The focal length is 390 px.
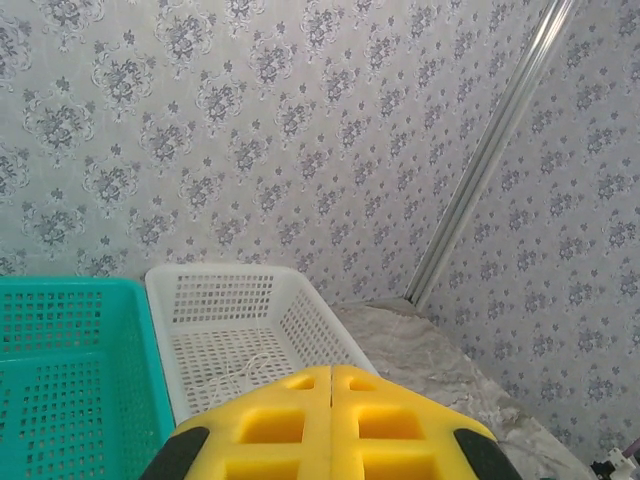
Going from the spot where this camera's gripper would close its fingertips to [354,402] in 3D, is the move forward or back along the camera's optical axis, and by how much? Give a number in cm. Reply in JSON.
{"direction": "back", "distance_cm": 2.1}

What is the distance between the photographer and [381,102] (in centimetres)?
66.0

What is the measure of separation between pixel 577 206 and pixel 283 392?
0.82 metres

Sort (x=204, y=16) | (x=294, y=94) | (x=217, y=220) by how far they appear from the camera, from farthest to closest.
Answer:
1. (x=217, y=220)
2. (x=294, y=94)
3. (x=204, y=16)

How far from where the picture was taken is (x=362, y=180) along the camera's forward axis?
72.8 cm

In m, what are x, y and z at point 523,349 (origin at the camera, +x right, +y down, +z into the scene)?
(0.415, 0.227, 0.813)

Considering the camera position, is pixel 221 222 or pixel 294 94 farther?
pixel 221 222

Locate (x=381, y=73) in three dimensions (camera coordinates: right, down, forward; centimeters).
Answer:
(9.1, -26.9, 63.0)

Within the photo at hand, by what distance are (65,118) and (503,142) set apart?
2.600ft

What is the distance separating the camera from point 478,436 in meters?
0.06

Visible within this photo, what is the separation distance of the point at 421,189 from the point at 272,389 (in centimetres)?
80.1

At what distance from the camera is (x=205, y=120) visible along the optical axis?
0.52m

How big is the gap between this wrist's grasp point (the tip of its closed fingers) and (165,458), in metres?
0.04

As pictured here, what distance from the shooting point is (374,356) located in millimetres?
736

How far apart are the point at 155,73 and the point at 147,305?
28.7cm

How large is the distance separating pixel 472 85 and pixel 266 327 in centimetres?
60.1

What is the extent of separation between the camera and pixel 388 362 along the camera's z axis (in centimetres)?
73.1

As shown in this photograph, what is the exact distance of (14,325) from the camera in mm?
476

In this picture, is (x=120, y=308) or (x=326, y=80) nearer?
(x=120, y=308)

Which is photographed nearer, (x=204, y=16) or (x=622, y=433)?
(x=204, y=16)

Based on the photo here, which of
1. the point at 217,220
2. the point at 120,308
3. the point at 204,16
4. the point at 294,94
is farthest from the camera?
the point at 217,220

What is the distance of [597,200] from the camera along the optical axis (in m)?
0.71

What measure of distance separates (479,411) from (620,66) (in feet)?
2.16

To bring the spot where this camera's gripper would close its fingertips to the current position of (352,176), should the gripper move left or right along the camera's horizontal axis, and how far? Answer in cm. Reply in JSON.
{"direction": "right", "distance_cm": 4.9}

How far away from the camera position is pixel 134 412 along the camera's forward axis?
1.400ft

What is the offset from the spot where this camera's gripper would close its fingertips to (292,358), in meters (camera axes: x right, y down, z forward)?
(-0.054, 0.158, 0.550)

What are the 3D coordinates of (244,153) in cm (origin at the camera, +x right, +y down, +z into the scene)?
(-11.8, -12.7, 57.4)
